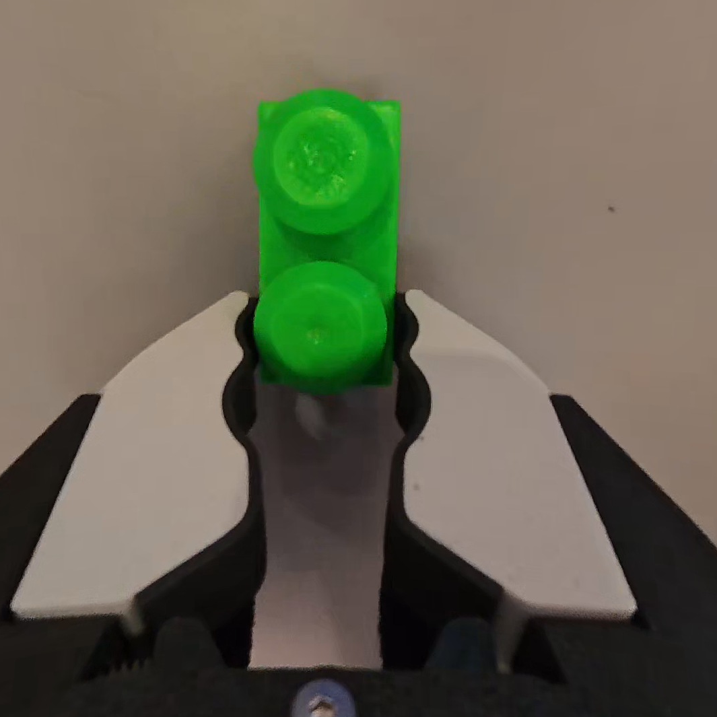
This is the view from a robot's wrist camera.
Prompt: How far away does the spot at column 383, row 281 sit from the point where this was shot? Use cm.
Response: 12

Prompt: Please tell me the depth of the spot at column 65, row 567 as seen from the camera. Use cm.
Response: 6

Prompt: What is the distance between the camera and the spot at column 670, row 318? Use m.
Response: 0.15

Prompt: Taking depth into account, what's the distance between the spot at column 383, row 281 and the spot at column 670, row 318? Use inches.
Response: 3

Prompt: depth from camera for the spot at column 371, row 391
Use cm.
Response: 15

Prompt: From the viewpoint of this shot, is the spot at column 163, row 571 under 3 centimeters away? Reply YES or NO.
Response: NO.

